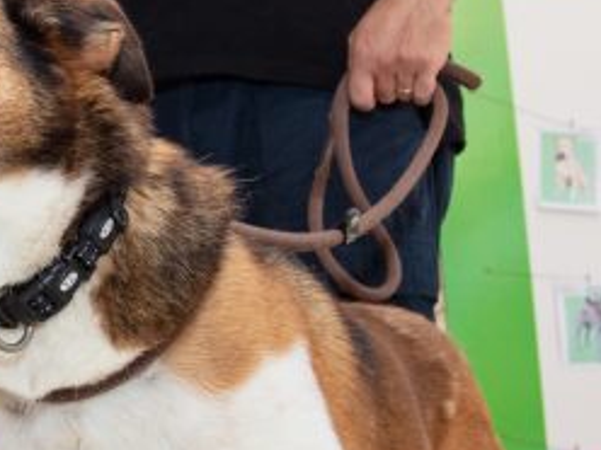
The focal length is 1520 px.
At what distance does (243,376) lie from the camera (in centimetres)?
189

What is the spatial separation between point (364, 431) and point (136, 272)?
0.40m

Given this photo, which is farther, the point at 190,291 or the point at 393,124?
the point at 393,124

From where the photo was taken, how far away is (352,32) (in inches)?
97.6

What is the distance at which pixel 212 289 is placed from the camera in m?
1.96

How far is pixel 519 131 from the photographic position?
190 inches

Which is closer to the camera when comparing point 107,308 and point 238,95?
point 107,308

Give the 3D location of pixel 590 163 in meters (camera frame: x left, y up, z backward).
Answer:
(-0.89, 0.19, -4.84)

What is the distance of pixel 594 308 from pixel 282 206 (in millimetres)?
2375

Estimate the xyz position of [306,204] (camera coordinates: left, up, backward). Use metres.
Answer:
(-0.01, 0.03, -2.53)

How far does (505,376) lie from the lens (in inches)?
182

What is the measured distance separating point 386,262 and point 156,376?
0.79 m

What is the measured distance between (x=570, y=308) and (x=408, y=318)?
2.27 m

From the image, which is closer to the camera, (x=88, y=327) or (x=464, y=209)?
(x=88, y=327)

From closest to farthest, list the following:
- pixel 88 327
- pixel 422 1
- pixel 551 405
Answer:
pixel 88 327 → pixel 422 1 → pixel 551 405

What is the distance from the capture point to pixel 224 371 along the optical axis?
1.88 metres

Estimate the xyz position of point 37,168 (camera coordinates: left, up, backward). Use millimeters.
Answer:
(324, 71, -1859)

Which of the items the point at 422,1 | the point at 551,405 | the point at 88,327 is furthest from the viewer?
the point at 551,405

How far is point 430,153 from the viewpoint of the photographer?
8.09 ft

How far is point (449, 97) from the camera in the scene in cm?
265

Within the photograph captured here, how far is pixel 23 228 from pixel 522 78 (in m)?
3.23

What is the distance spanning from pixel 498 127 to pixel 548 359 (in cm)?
73

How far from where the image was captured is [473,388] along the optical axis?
255 centimetres
